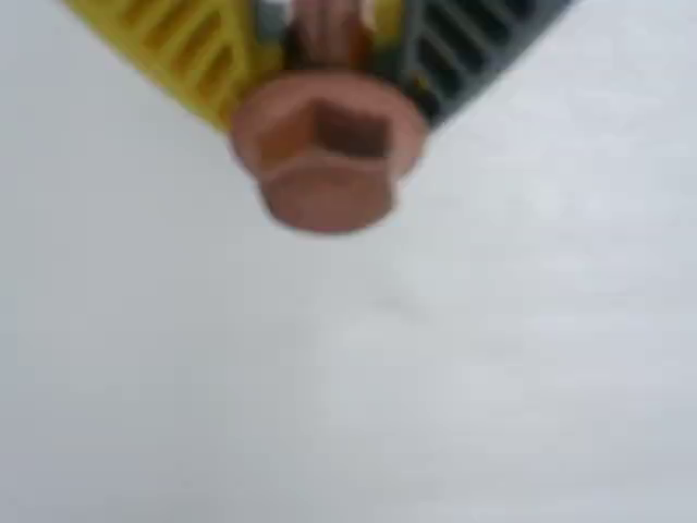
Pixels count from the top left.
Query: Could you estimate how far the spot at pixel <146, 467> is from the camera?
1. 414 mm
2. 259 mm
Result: 2.
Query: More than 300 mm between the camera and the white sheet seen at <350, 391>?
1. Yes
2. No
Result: 2.
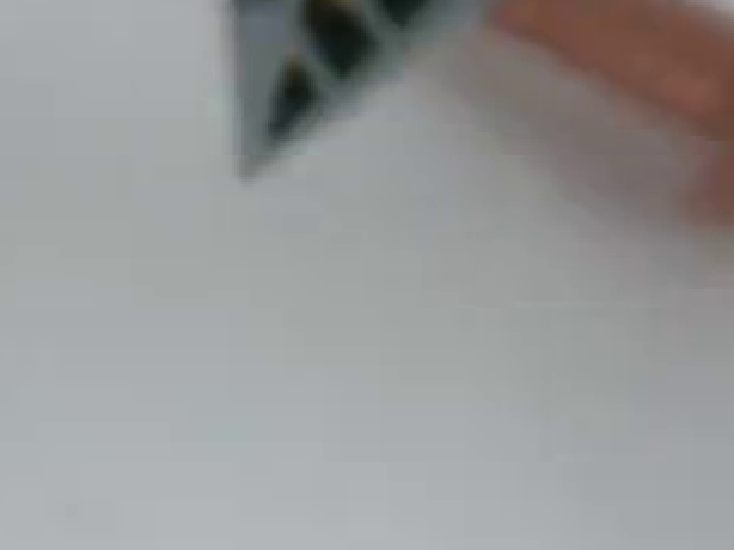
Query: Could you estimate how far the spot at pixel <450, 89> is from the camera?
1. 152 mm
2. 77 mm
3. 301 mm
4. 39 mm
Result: 1.
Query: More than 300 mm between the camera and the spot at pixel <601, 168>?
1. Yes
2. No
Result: 2.
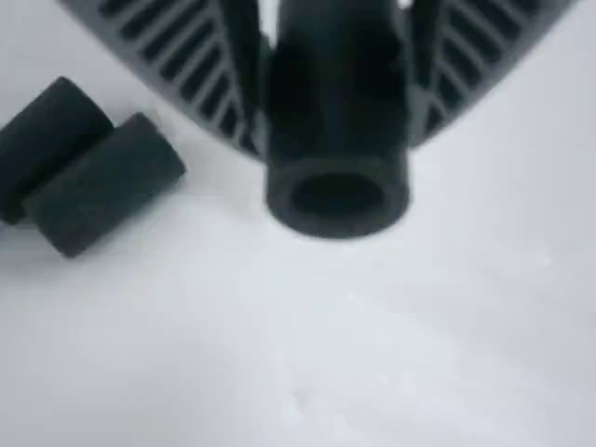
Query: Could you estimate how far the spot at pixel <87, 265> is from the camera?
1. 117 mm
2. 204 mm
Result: 2.
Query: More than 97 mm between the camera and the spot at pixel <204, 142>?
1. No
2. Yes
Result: 2.
